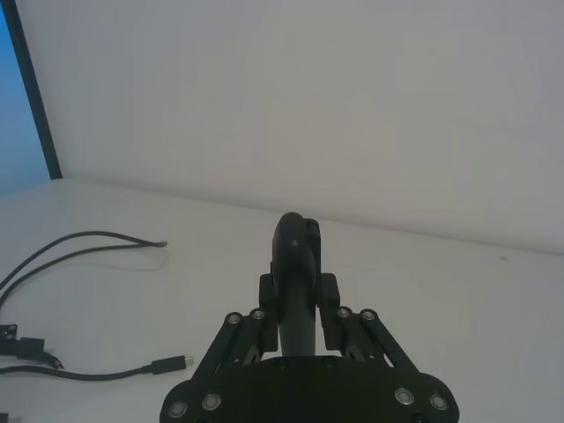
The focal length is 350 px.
Input: Is it point (159, 21) or point (492, 315) that's closer to the camera?
Output: point (492, 315)
Input: What distance is point (534, 117) from the camera at?
Output: 0.442 metres
Input: what is distance between point (66, 291) and point (534, 117)
Output: 0.619 metres
Input: Which has the larger distance to the camera, point (66, 291) or point (388, 196)?
Output: point (388, 196)
Input: Which one is less deep in the scene, point (94, 359) or point (106, 315)?
Output: point (94, 359)
Input: In three-dimensional space, how far apart are point (94, 359) and point (492, 315)?
Output: 0.407 metres
